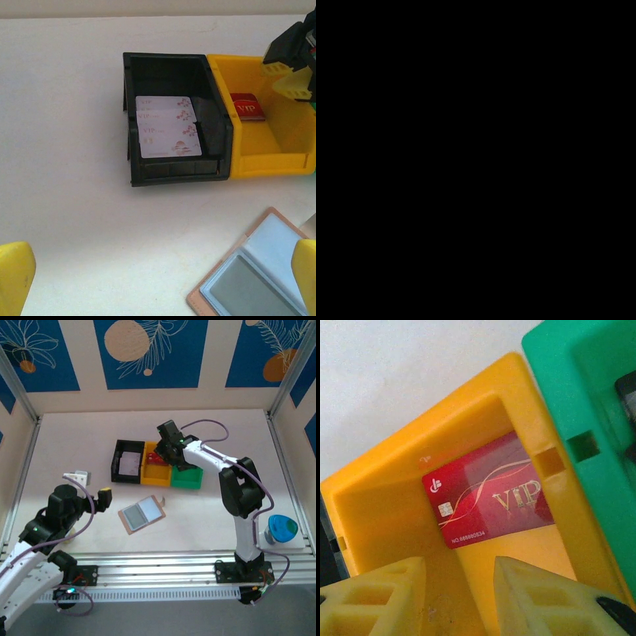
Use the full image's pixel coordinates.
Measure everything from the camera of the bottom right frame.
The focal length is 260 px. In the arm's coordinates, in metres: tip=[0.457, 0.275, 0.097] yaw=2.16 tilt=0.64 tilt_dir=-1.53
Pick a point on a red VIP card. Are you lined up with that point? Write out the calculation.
Red VIP card: at (491, 501)
Spot straight below the gripper: (522, 521)
Offset right in the picture ~ -0.019 m
Offset up in the picture ~ 0.009 m
Picture right, in the arm's axes = (cos(yaw), sin(yaw)) = (cos(2.16), sin(2.16)) = (-0.556, 0.831)
Picture up, in the arm's axes = (-sin(yaw), cos(yaw)) = (-0.831, -0.556)
Move = offset right * picture right + offset up * picture up = -0.019 * (-0.556, 0.831) + 0.009 * (-0.831, -0.556) = (0.003, -0.021) m
New position = tip + move = (0.457, 0.275) + (0.003, -0.021) = (0.460, 0.254) m
Length of the move = sqrt(0.003**2 + (-0.021)**2) = 0.021 m
Lined up (within 0.02 m)? 0.021 >= 0.02, so no
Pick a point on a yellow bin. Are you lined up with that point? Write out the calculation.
Yellow bin: at (379, 518)
Spot straight below the gripper: (522, 521)
Offset right in the picture ~ -0.070 m
Offset up in the picture ~ 0.002 m
Picture right, in the arm's axes = (cos(yaw), sin(yaw)) = (cos(2.16), sin(2.16)) = (-0.556, 0.831)
Picture up, in the arm's axes = (-sin(yaw), cos(yaw)) = (-0.831, -0.556)
Move = offset right * picture right + offset up * picture up = -0.070 * (-0.556, 0.831) + 0.002 * (-0.831, -0.556) = (0.037, -0.059) m
New position = tip + move = (0.457, 0.275) + (0.037, -0.059) = (0.494, 0.216) m
Length of the move = sqrt(0.037**2 + (-0.059)**2) = 0.070 m
Lined up (within 0.02 m)? 0.070 >= 0.02, so no
